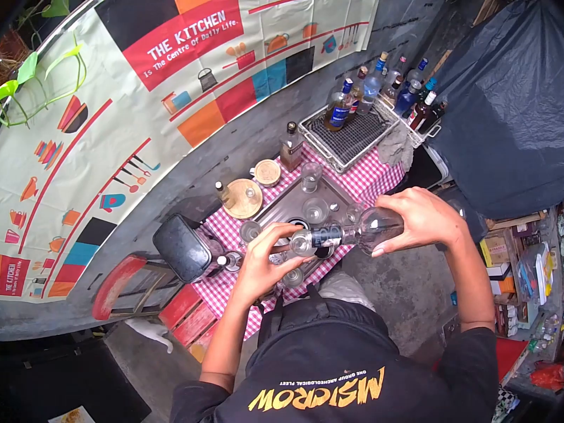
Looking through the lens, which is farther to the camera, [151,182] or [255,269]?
[151,182]

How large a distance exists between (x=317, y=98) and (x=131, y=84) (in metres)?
0.680

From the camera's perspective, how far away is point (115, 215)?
0.461 m

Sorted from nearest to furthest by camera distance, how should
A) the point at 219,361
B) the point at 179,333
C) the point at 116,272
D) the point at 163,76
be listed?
the point at 163,76 → the point at 219,361 → the point at 116,272 → the point at 179,333

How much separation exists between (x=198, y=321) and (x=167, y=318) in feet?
0.731

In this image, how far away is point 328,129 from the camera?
88.0 cm

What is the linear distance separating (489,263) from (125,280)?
86.76 inches

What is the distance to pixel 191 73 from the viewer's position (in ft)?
1.083

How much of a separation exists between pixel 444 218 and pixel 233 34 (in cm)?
49.8

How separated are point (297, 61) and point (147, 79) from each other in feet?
1.321

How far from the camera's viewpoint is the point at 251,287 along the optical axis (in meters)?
0.353

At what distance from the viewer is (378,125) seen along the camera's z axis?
89.9 centimetres

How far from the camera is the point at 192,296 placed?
1.058 meters

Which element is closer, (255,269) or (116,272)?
(255,269)

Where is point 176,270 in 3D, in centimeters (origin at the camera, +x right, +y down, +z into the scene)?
(-31.8, 17.9, 57.9)

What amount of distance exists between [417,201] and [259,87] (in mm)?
463

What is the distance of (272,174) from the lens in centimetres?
82.3

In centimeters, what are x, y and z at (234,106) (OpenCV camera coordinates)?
(-12.6, -27.1, 50.8)

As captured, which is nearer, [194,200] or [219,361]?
[219,361]

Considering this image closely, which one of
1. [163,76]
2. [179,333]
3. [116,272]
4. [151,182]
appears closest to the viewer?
[163,76]

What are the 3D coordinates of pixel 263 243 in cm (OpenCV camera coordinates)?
(-3.0, 5.1, 34.9)

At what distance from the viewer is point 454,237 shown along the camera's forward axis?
0.253m

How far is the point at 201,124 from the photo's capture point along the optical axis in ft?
1.579
